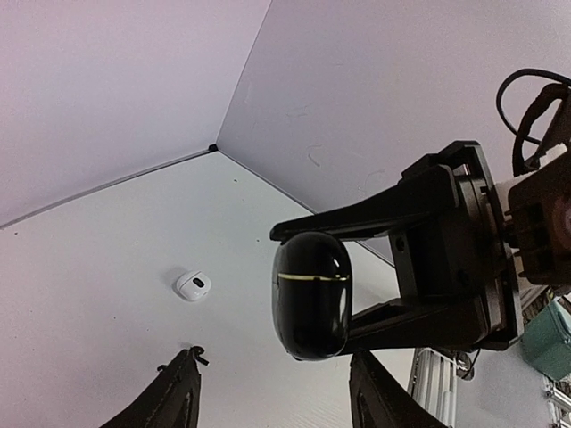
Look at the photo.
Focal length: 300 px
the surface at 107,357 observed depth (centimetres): 31.4
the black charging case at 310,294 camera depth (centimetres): 9.2
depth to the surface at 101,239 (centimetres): 46.0
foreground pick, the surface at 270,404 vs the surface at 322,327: surface at 322,327
